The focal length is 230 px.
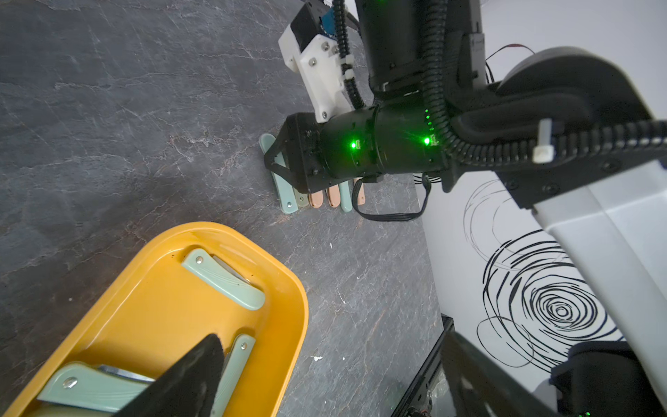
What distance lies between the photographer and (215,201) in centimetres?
25.8

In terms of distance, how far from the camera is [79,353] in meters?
0.17

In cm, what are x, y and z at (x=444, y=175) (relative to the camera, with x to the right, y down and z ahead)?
(8.4, -2.5, 17.2)

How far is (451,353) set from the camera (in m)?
0.09

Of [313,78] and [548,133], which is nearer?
[548,133]

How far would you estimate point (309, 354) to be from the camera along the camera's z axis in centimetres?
32.0

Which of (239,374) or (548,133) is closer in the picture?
(548,133)

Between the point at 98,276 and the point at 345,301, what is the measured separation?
29.9 cm

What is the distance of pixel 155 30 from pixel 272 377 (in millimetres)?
346

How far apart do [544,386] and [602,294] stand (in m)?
0.17

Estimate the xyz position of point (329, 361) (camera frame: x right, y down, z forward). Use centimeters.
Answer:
(-0.1, 20.7, 34.3)

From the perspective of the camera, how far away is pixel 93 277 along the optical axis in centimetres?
18.6

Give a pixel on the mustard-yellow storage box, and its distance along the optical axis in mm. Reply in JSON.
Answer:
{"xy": [162, 300], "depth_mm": 212}

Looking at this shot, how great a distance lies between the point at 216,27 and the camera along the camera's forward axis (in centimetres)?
28.1

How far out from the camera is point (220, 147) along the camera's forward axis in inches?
10.59

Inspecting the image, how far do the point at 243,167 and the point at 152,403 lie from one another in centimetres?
25.2

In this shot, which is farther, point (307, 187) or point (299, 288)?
point (299, 288)

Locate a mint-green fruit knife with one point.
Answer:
(280,184)

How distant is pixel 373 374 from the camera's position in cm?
40.6
